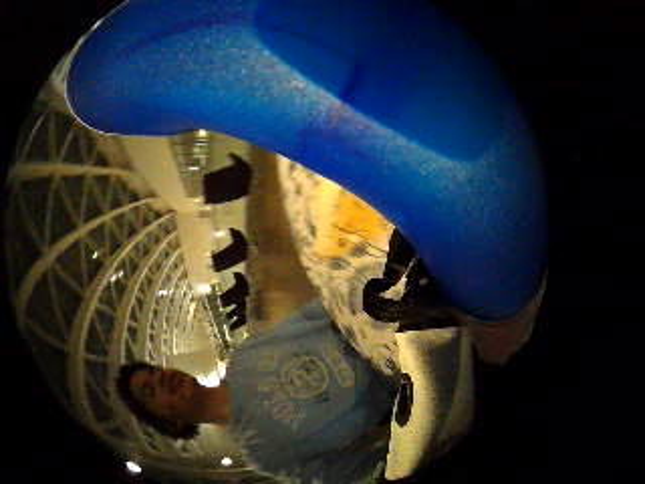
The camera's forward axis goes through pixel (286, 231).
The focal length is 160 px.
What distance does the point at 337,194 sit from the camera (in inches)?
10.15

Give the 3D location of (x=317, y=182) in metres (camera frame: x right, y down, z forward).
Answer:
(0.065, -0.102, 0.315)

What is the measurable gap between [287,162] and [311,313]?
47.2 cm

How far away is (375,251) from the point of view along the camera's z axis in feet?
0.687

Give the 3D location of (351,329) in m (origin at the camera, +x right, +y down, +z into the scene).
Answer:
(0.129, 0.195, 0.262)

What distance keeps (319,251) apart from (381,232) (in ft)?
0.510

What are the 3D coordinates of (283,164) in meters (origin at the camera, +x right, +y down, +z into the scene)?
(-0.009, -0.200, 0.443)

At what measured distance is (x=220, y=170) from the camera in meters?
1.997

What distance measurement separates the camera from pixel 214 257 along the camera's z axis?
294.2 cm

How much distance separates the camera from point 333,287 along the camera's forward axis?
0.305 m

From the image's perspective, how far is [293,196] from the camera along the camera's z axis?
416mm

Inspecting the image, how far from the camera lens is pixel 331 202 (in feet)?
0.918

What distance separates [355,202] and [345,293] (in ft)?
0.562

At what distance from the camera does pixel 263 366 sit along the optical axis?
314mm

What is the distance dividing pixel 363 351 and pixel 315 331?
0.171 m

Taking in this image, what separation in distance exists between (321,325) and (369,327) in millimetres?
208

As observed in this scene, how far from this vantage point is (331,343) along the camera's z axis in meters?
0.329

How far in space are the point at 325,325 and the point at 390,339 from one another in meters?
0.235
